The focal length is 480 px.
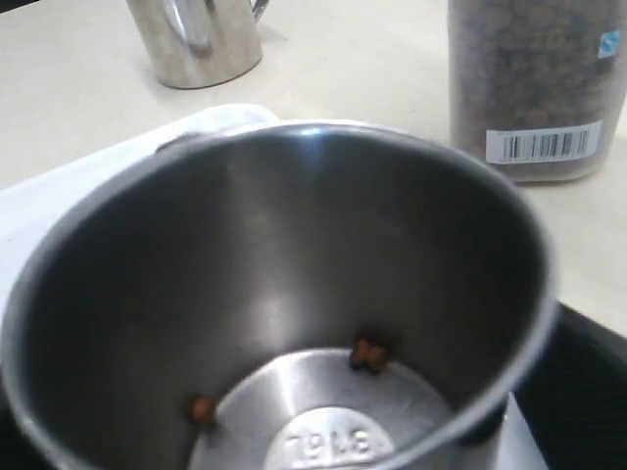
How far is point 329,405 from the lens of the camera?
13.4 centimetres

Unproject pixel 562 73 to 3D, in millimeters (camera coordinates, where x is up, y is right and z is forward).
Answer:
(49, 86, 167)

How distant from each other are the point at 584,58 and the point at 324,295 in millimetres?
118

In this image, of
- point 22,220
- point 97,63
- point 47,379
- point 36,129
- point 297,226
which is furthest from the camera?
point 97,63

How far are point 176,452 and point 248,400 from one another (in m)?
0.022

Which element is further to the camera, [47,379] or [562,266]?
[562,266]

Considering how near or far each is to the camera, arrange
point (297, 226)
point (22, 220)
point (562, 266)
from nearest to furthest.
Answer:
point (297, 226)
point (562, 266)
point (22, 220)

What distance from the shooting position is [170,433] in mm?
120

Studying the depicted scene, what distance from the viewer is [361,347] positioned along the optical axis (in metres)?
0.140

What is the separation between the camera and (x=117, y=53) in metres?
0.412

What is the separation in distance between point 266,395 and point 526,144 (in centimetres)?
13.4

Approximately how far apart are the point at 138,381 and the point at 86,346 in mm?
23

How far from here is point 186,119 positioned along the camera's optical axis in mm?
294

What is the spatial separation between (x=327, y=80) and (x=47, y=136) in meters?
0.182

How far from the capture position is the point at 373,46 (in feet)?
1.117

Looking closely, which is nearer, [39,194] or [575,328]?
[575,328]

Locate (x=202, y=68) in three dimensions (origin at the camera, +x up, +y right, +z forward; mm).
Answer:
(99, -73, 323)

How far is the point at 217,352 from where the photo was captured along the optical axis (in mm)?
133

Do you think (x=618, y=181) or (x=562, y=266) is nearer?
(x=562, y=266)

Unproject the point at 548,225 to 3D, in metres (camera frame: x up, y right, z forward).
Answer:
(-0.004, 0.090, 0.186)

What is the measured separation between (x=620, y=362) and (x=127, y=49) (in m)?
0.426

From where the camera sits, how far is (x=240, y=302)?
13.3cm

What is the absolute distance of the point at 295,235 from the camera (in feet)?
0.430
